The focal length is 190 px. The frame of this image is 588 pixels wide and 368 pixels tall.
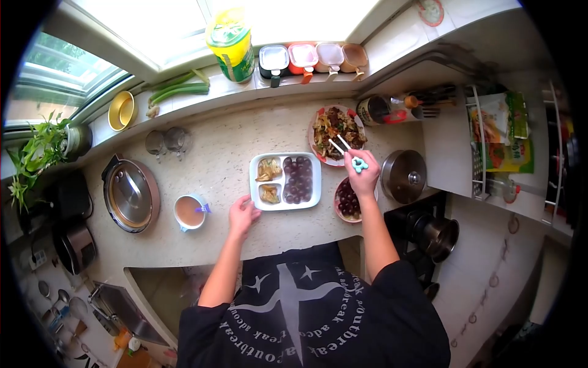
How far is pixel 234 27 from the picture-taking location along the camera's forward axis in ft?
0.680

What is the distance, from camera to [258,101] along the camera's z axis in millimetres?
548

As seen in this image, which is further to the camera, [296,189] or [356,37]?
[296,189]

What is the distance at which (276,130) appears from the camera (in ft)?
2.011

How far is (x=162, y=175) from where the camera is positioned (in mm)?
584

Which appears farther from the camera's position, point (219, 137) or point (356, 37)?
point (219, 137)

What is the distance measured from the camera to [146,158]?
56.2 cm

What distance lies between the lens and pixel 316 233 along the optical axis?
68.1 centimetres

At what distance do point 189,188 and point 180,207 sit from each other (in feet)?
0.249

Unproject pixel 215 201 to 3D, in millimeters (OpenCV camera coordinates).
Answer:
(-253, 75, 618)

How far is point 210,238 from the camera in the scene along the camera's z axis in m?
0.627

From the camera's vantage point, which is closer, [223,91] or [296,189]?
[223,91]

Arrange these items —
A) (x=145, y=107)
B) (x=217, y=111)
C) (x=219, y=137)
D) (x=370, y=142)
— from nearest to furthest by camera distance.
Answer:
1. (x=145, y=107)
2. (x=217, y=111)
3. (x=219, y=137)
4. (x=370, y=142)

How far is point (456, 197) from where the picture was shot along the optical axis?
2.259 ft

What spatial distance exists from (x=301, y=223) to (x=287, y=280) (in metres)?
0.296

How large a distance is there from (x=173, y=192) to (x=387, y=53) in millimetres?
774

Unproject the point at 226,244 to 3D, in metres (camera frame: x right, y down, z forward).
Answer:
(-0.164, 0.172, 0.465)

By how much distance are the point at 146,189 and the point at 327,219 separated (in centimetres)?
70.1

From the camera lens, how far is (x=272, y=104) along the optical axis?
0.566 meters

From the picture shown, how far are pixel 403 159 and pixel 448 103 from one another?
27.7 cm

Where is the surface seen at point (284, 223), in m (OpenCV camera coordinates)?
(-0.014, 0.157, 0.665)

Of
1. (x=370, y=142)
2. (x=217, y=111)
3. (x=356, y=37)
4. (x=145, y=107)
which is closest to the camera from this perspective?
(x=356, y=37)

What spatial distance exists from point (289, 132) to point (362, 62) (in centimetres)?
32.7
